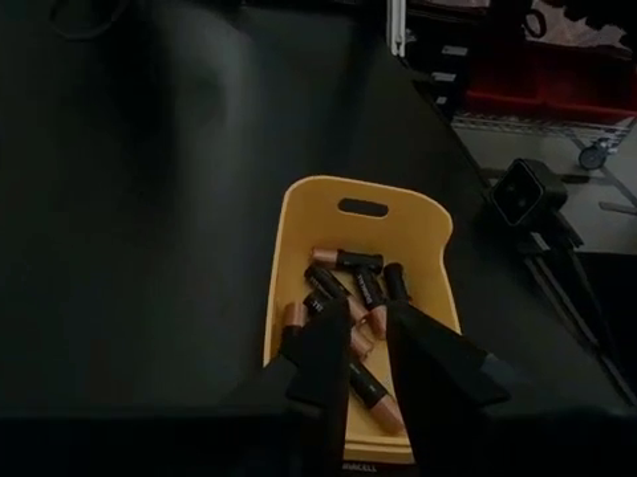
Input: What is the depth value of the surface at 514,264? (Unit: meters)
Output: 0.342 meters
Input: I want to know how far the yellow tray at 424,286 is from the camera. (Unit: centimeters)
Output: 27.0 centimeters
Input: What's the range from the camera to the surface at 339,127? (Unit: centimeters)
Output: 42.4 centimeters
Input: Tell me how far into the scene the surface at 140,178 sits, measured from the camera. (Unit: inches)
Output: 12.6 inches
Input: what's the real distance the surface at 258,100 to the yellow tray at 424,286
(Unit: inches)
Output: 10.3 inches
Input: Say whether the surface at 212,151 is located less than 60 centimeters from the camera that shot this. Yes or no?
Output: yes
